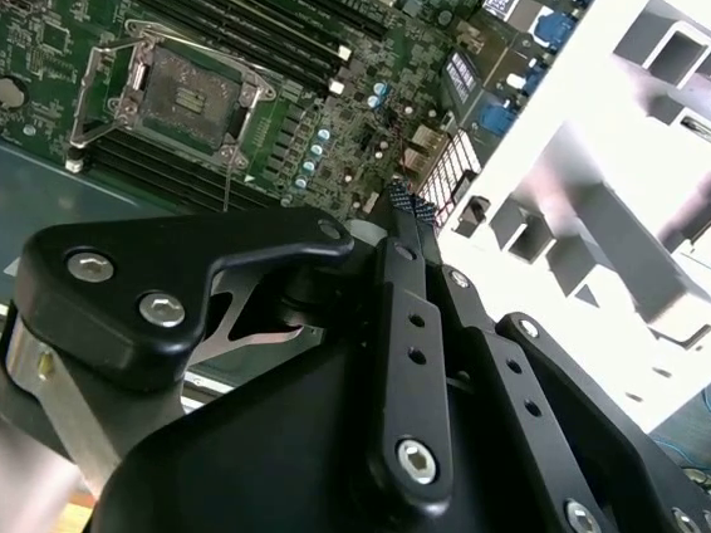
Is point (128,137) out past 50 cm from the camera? No.
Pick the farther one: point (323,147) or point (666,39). Point (323,147).
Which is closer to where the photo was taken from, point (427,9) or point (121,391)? Point (121,391).
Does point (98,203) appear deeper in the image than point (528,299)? No.
